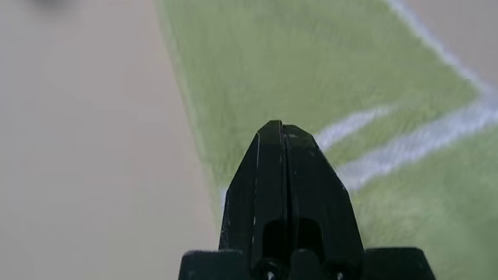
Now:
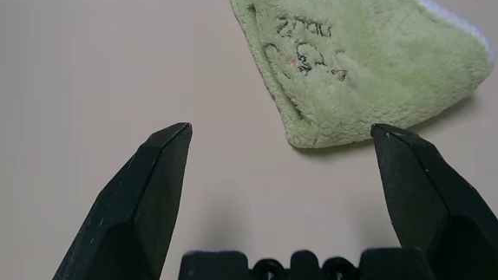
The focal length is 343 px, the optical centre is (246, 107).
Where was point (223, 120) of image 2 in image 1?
out of view
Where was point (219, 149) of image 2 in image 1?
out of view
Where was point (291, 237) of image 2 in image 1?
out of view
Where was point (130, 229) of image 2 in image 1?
on the gripper
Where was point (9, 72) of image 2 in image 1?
out of view
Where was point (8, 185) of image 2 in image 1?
out of view
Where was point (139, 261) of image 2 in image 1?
on the gripper
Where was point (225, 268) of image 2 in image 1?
on the gripper
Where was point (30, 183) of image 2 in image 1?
out of view
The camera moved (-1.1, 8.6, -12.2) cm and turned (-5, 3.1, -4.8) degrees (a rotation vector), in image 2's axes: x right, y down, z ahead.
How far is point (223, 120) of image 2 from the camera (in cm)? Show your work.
Same point in image 1: out of view, so can't triangulate
Depth ≈ 20.1 cm
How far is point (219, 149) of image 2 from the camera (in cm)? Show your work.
Same point in image 1: out of view, so can't triangulate
Depth ≈ 19.0 cm
